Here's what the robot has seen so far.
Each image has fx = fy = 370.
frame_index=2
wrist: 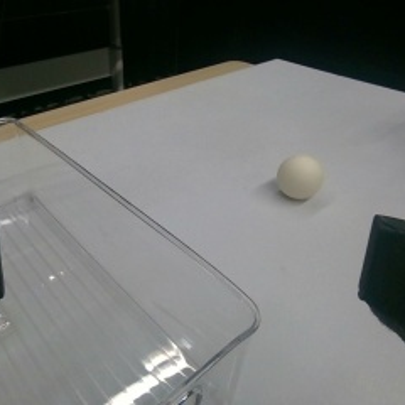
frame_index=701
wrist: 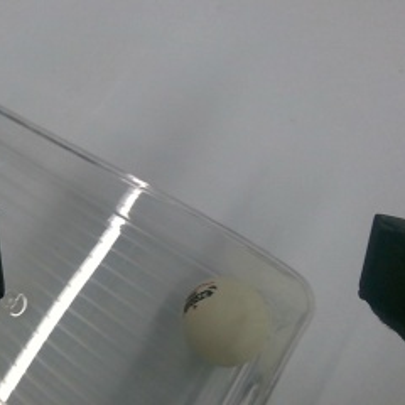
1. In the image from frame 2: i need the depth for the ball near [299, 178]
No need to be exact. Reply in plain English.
The depth is 32 cm.
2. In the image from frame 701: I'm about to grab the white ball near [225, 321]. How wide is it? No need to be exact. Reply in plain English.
Approximately 4 cm.
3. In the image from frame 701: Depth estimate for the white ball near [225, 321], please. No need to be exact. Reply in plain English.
I'd say 16 cm.
